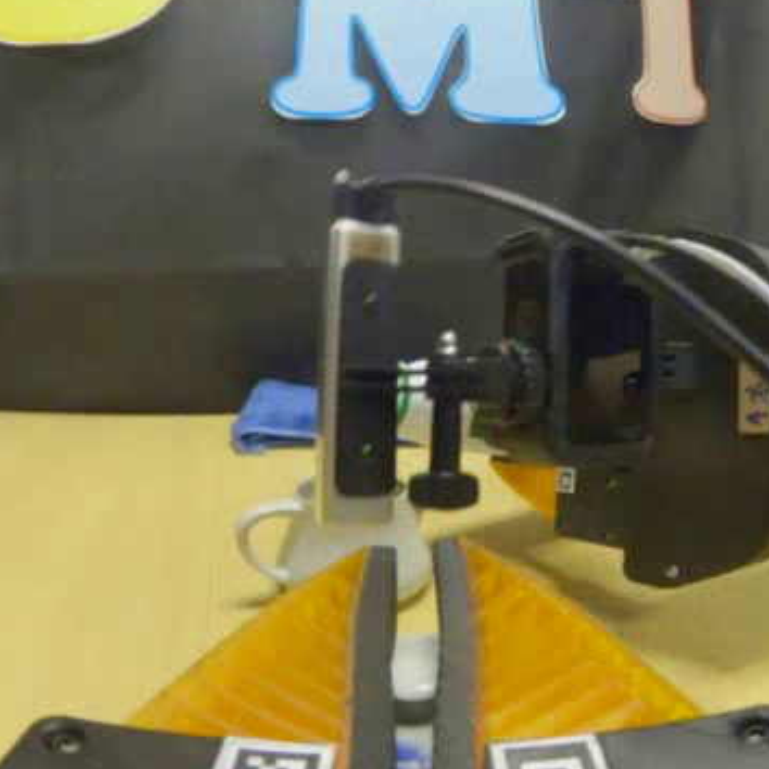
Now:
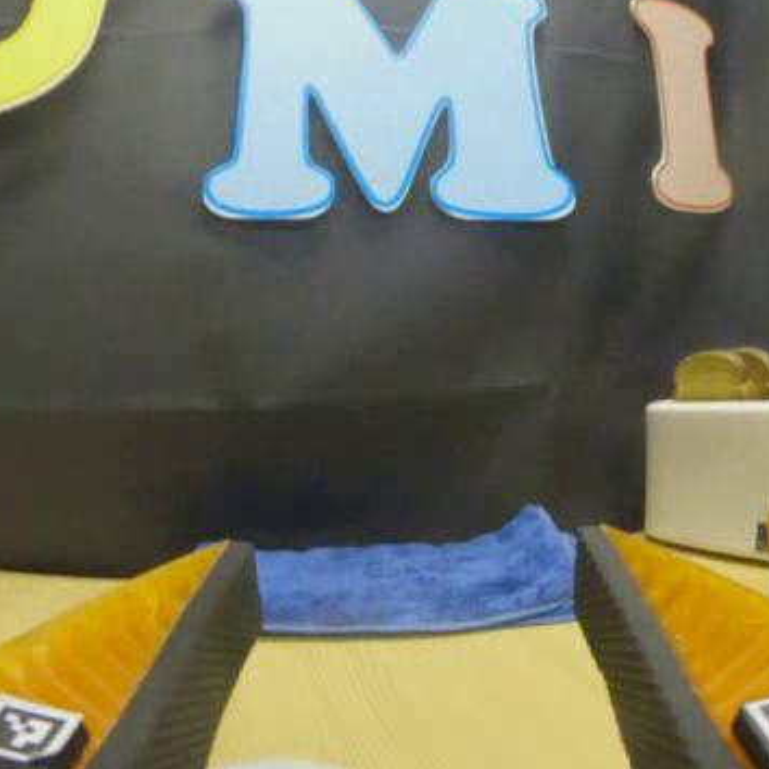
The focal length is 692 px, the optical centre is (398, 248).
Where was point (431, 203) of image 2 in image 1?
[449, 108]
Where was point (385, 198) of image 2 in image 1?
[413, 104]
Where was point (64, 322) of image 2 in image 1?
[162, 202]
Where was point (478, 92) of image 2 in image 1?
[490, 21]
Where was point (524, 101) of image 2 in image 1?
[527, 29]
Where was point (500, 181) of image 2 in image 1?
[505, 92]
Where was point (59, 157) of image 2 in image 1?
[152, 71]
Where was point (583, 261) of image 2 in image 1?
[571, 158]
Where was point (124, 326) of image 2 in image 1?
[210, 204]
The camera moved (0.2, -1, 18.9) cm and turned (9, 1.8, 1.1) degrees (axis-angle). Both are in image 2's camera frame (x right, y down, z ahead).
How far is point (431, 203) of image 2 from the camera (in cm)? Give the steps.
Same point in image 1: (449, 108)
Lens distortion: too large to triangulate
Depth by eye ≈ 69.0 cm
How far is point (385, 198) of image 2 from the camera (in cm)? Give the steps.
Same point in image 1: (413, 104)
Lens distortion: too large to triangulate
Depth by eye ≈ 67.1 cm
